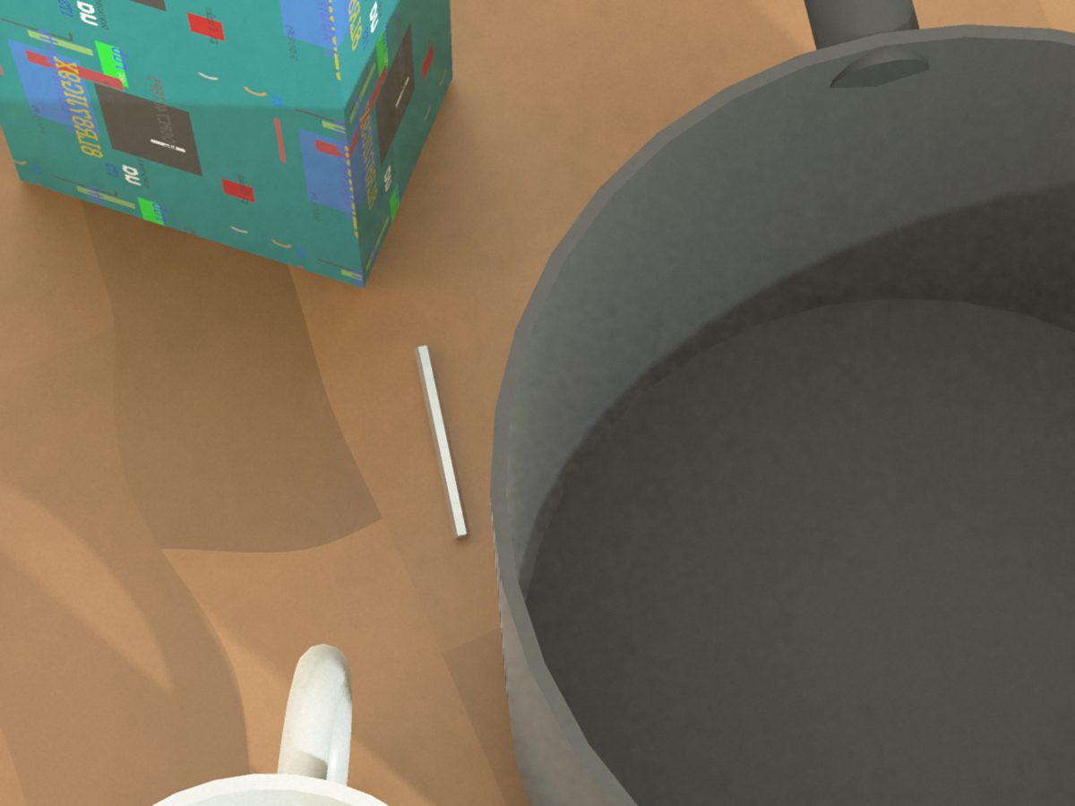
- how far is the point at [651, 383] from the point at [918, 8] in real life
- 13.1 centimeters.
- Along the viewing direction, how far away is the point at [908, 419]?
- 59.6 centimeters.
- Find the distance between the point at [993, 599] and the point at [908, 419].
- 4.8 centimeters.
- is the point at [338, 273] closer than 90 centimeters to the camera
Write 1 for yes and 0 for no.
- 1
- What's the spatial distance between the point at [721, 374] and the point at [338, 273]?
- 9.6 centimeters.
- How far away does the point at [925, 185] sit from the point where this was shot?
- 56.2 centimeters.
